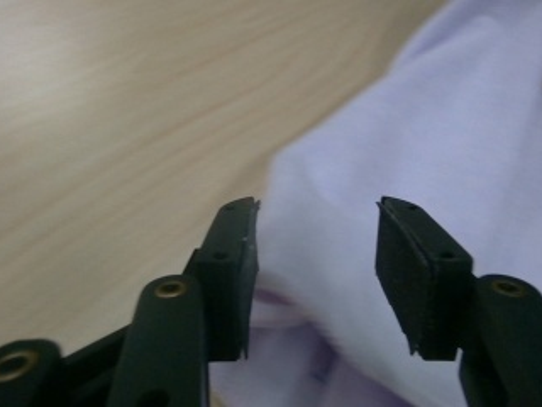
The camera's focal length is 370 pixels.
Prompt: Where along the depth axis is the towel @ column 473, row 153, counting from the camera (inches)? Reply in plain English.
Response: The distance between the lens and the towel @ column 473, row 153 is 9.2 inches.

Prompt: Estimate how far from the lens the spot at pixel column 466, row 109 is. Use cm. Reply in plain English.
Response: Along the camera's viewing axis, the spot at pixel column 466, row 109 is 25.2 centimetres out.

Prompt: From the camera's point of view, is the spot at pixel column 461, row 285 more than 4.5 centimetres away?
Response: Yes

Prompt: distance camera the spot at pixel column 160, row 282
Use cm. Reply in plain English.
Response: The spot at pixel column 160, row 282 appears at a camera distance of 7.2 centimetres.

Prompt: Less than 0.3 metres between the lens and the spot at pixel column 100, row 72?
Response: Yes

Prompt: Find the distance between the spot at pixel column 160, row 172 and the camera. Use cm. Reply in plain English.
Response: The z-distance from the camera to the spot at pixel column 160, row 172 is 18.9 centimetres.

